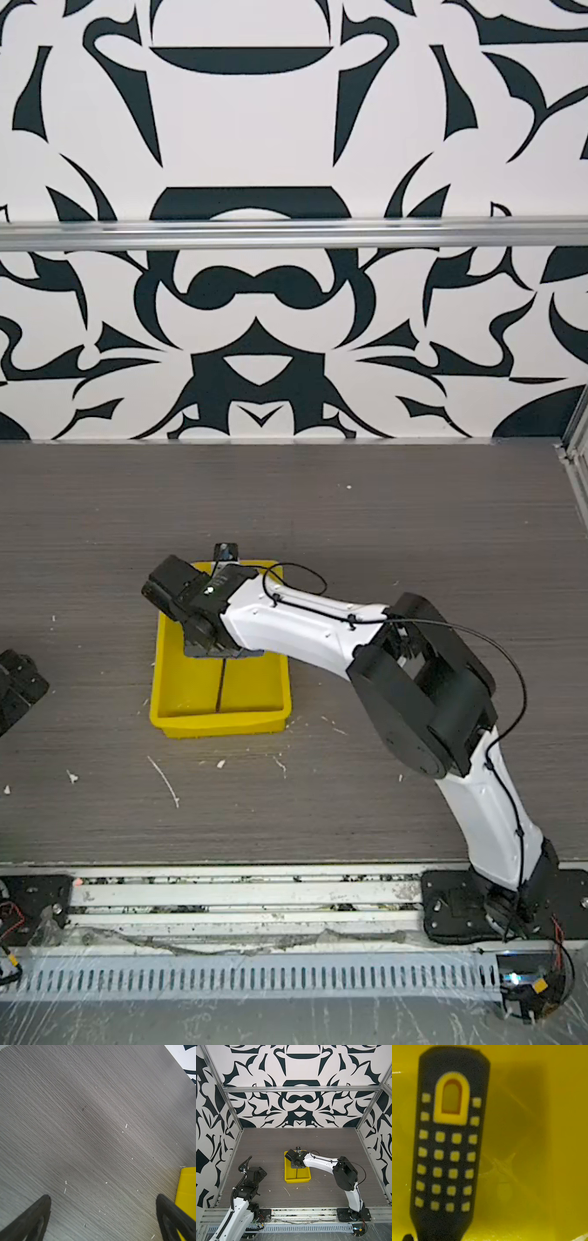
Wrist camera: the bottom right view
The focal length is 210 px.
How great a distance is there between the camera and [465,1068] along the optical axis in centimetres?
6.6

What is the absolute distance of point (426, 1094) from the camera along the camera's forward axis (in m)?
0.066

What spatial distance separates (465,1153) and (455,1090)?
0.020 meters

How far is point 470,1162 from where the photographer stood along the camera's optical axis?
0.073m

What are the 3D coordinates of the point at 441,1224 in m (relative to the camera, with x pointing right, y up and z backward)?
(-0.018, -0.027, -0.074)

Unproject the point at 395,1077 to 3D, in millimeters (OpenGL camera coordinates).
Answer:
(-54, 35, -110)

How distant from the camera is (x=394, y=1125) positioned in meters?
0.112

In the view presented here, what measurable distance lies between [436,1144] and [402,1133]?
2.20 inches

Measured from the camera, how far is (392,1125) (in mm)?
112

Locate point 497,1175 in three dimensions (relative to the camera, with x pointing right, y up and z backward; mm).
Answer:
(3, -18, -130)

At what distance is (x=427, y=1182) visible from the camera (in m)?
0.071

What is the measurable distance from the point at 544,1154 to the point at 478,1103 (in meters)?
0.075

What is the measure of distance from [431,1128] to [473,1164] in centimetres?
1.9

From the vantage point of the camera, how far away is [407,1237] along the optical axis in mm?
80

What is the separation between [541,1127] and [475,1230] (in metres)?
0.071

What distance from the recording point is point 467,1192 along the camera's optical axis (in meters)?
0.074

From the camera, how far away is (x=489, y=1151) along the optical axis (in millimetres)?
127

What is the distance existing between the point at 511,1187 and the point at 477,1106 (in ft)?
0.245
